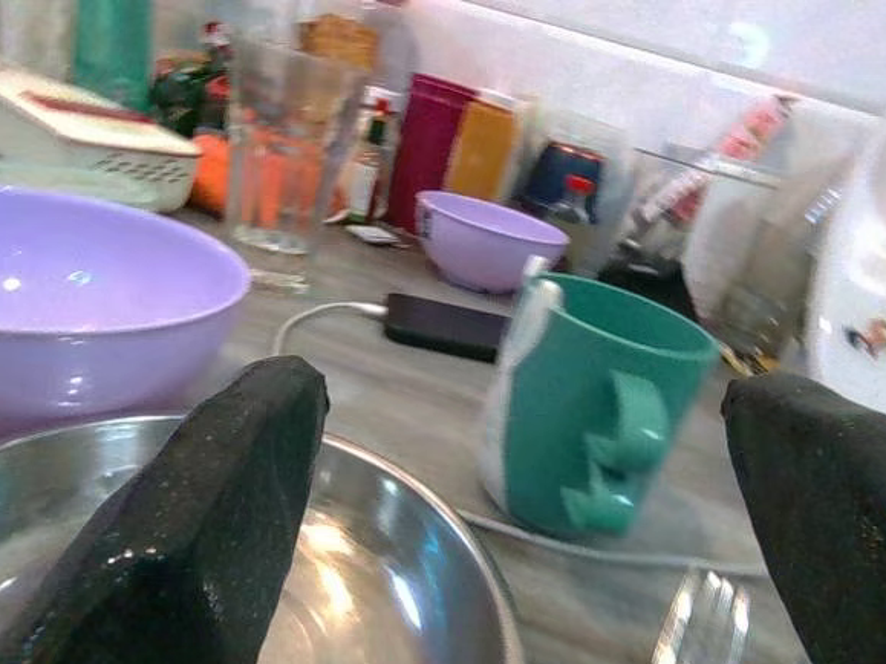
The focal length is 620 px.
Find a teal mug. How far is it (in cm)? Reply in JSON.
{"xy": [603, 371], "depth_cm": 21.7}
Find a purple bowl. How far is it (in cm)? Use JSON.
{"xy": [103, 302], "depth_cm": 26.7}
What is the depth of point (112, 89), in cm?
64.8
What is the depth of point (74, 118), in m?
0.45
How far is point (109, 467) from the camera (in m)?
0.19
